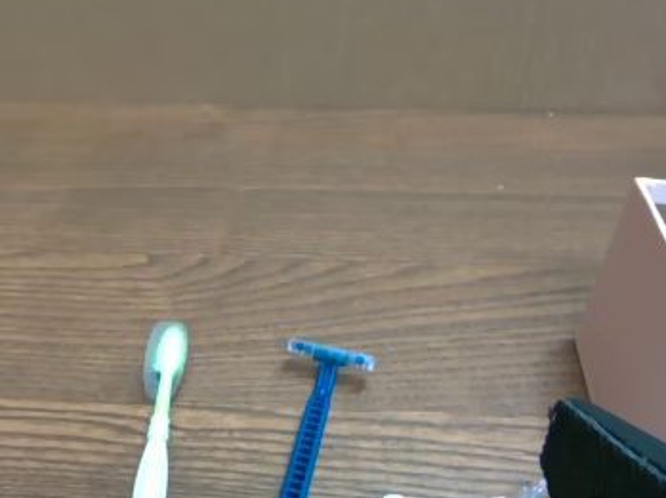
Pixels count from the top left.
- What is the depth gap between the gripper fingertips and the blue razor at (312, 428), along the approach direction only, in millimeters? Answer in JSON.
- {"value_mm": 138}
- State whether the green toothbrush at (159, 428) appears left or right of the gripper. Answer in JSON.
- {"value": "left"}
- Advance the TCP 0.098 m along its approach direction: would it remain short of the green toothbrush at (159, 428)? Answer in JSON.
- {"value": true}
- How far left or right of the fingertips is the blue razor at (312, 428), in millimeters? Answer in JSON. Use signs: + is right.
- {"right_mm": 30}
